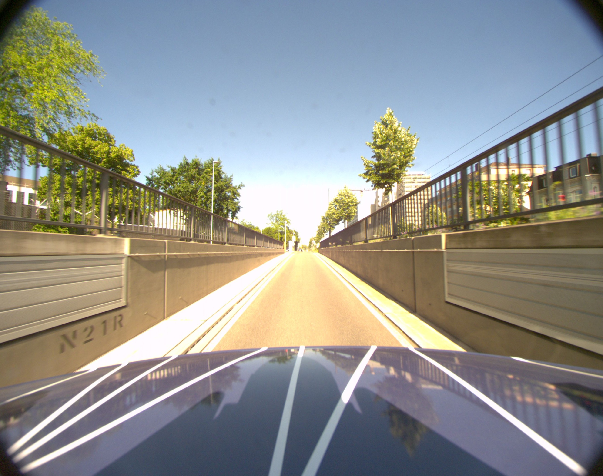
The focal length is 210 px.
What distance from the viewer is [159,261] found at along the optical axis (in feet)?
13.2

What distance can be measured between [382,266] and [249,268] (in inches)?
265

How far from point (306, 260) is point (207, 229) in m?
11.5

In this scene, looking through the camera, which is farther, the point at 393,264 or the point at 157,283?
the point at 393,264

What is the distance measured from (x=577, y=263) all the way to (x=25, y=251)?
5011mm

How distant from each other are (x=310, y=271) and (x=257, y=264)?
3265mm

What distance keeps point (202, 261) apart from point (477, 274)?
573 cm

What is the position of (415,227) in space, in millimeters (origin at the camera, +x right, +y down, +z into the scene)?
(2365, -275, 4444)

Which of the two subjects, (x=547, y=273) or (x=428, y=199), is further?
(x=428, y=199)

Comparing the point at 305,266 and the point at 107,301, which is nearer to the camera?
the point at 107,301

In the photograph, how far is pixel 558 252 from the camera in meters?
1.82

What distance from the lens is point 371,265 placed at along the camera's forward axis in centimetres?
675

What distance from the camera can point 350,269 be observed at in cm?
970

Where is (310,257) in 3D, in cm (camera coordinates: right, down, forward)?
(75, 167, 2103)

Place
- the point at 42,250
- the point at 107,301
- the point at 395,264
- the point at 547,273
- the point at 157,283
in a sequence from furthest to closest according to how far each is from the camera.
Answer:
the point at 395,264 → the point at 157,283 → the point at 107,301 → the point at 42,250 → the point at 547,273

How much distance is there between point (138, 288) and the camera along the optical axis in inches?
138

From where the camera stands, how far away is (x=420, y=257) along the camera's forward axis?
3.88 metres

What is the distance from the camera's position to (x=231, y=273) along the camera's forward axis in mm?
7922

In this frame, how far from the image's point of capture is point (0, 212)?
6.76 feet

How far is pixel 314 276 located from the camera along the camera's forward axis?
376 inches

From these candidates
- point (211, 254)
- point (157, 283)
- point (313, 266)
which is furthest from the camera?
point (313, 266)

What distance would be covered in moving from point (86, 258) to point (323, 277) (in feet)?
25.1

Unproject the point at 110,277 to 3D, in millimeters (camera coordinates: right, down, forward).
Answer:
(-2731, 532, 3002)
